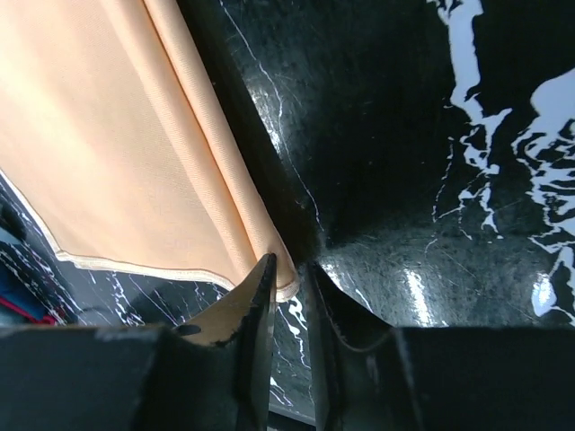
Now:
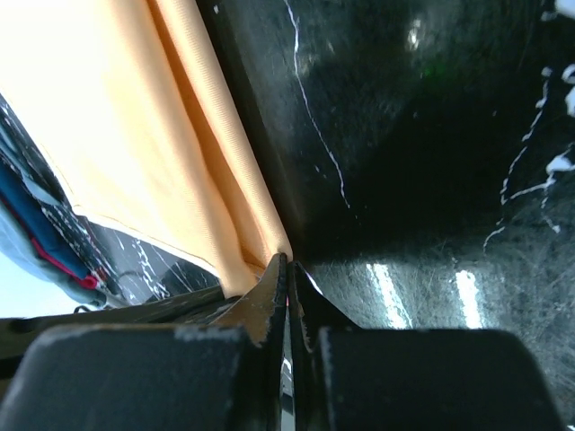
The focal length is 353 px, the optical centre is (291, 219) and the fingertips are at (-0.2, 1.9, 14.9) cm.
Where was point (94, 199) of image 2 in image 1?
[78, 240]
